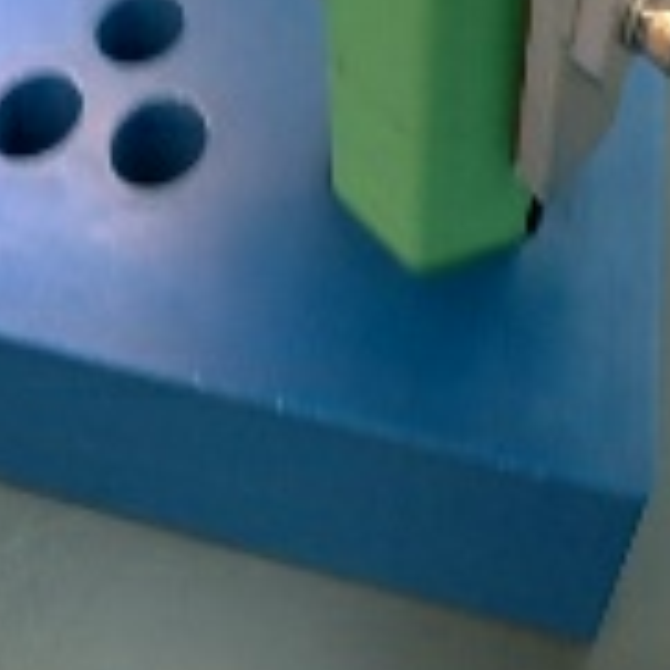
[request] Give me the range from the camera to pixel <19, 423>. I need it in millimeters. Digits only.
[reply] 176
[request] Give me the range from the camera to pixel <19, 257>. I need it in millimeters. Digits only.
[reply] 161
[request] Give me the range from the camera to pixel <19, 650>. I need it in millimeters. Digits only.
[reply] 184
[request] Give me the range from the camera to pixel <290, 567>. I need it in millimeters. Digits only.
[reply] 188
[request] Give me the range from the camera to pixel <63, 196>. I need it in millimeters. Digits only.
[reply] 167
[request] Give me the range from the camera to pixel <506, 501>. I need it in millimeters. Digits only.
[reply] 146
